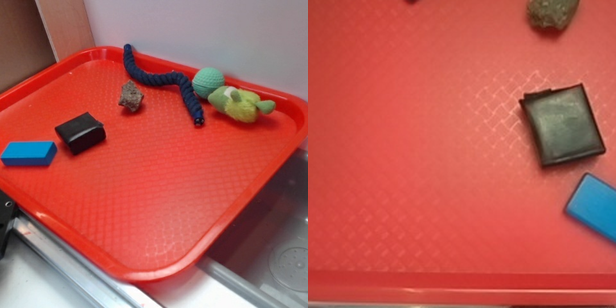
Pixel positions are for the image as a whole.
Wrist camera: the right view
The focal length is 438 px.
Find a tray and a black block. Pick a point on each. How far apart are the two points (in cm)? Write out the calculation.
Tray: at (348, 164), depth ≈ 29.0 cm
Black block: at (562, 124), depth ≈ 27.8 cm
Gap in the image plane ≈ 14.4 cm
Depth gap = 29.0 - 27.8 = 1.2 cm
Straight-line distance = √(gap in the image plane² + depth gap²) = √(14.4² + 1.2²) = 14.4 cm
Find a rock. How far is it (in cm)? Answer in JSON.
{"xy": [557, 0], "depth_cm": 28.4}
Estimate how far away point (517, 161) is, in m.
0.292
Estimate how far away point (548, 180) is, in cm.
29.1
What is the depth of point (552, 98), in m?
0.278
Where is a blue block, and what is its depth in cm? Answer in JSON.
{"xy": [614, 213], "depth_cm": 28.2}
